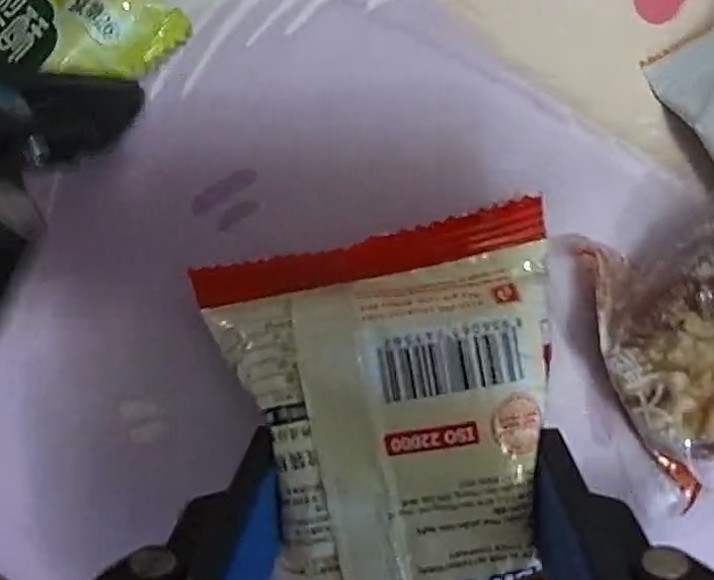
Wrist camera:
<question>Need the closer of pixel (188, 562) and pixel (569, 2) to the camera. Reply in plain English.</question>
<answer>That's pixel (188, 562).</answer>
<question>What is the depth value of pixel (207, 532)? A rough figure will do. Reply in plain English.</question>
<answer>The depth is 3 inches.</answer>
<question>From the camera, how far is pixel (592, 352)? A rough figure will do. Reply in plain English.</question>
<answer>The depth is 5 inches.</answer>
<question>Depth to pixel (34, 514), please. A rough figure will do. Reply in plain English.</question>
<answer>About 5 inches from the camera.</answer>
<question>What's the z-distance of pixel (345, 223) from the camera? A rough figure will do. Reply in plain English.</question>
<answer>Estimated at 5 inches.</answer>
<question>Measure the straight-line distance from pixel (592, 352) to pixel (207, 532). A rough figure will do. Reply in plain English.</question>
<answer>I'd say 3 inches.</answer>
